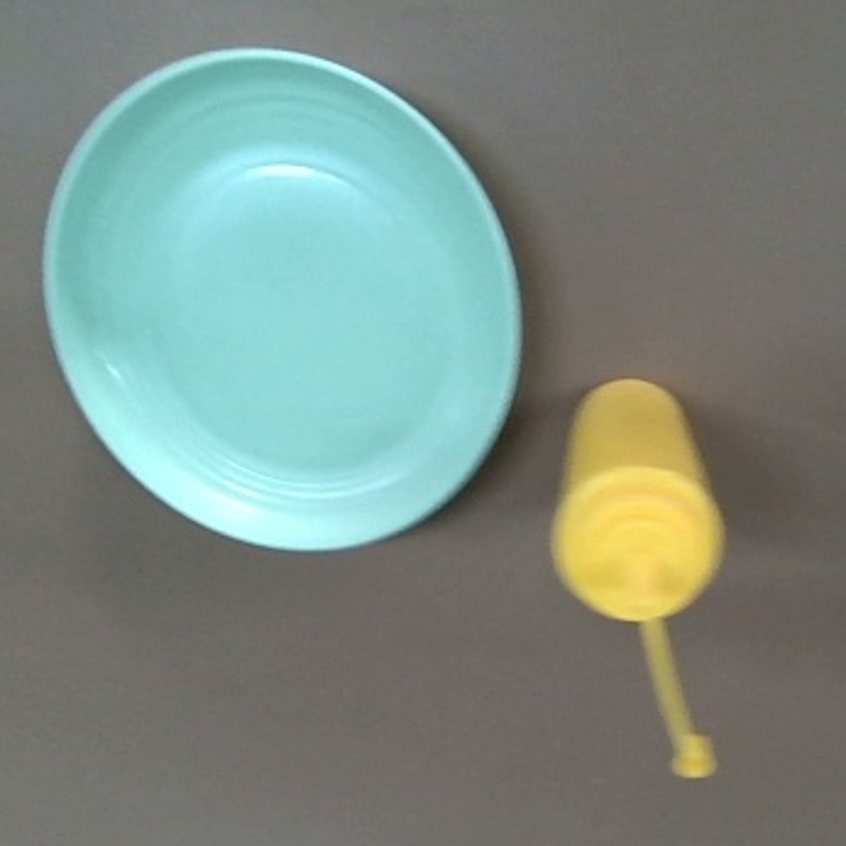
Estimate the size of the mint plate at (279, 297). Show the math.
True span ≈ 20.1 cm
Edge pixels: (166, 66), (398, 532)
Span in pixels = √((398 − 166)² + (532 − 66)²) = 521 px
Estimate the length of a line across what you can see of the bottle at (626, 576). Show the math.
True span ≈ 4.4 cm
Edge pixels: (559, 573), (710, 580)
Span in pixels = √((710 − 559)² + (580 − 573)²) = 151 px
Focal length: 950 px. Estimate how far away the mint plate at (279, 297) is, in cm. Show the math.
Depth = focal length × true span / span in pixels = 950 × 20.1 / 521 = 36.7 cm
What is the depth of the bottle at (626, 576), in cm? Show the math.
Depth = focal length × true span / span in pixels = 950 × 4.4 / 151 = 27.7 cm
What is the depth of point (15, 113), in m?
0.392
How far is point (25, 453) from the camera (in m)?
0.454
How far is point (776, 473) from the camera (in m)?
0.404
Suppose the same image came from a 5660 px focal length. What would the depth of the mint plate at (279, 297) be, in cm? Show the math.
Depth = focal length × true span / span in pixels = 5660 × 20.1 / 521 = 218.4 cm
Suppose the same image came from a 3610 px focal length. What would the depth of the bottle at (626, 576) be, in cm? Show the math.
Depth = focal length × true span / span in pixels = 3610 × 4.4 / 151 = 105.2 cm
